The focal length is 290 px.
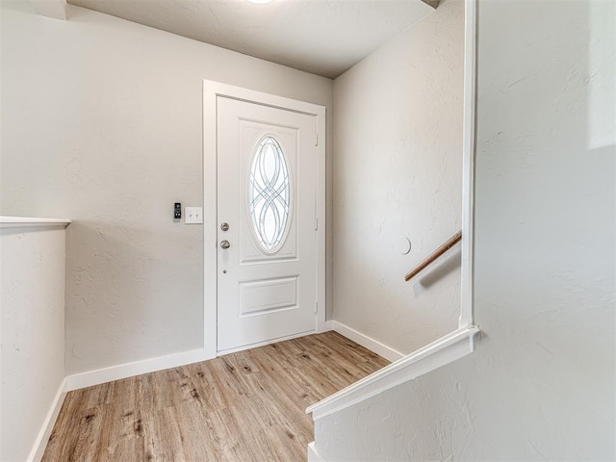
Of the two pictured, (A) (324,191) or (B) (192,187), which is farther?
(A) (324,191)

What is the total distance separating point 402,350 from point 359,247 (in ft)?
2.89

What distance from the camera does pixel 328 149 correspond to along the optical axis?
2.82 metres

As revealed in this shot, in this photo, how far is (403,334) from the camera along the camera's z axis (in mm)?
2176

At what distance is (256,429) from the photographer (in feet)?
5.07

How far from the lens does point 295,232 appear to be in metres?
2.65

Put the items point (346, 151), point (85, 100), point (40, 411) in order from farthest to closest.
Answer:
1. point (346, 151)
2. point (85, 100)
3. point (40, 411)

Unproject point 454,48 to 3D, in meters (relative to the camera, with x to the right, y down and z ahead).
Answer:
(0.90, -1.12, 1.78)

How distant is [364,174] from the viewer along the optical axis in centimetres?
249

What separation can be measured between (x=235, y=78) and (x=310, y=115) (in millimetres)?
717

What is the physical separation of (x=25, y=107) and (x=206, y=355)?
2010mm

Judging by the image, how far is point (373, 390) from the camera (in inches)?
32.5

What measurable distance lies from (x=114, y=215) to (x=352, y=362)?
2.03m

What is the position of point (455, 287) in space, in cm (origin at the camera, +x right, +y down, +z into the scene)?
(92, 35, 182)

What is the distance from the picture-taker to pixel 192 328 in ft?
7.35

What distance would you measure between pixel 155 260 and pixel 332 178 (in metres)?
1.70

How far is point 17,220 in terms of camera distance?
1.06 metres

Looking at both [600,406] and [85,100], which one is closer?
[600,406]

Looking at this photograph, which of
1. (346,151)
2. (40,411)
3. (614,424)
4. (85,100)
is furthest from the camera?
(346,151)

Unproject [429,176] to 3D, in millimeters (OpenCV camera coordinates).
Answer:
(822, -367, 1963)

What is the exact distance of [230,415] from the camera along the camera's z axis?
165 cm

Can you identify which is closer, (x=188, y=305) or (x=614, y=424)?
(x=614, y=424)

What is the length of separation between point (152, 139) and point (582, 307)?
2.37 m
